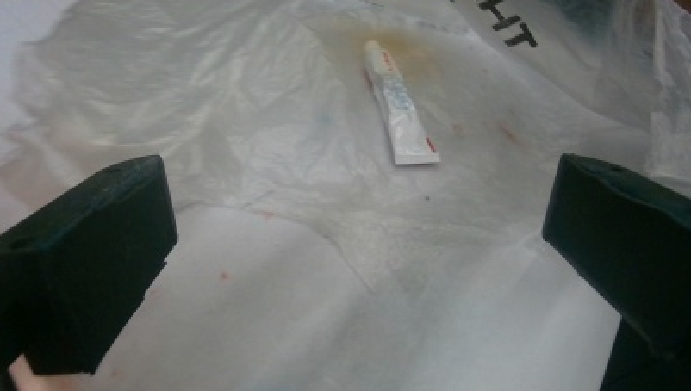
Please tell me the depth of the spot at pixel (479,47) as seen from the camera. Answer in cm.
The spot at pixel (479,47) sits about 38.2cm away.
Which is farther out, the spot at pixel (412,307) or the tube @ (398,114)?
It would be the tube @ (398,114).
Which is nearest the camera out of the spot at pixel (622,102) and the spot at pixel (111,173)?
The spot at pixel (111,173), by the look of it.
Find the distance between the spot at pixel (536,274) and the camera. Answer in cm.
22.9cm, roughly.
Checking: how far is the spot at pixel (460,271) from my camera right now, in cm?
About 22.0cm.
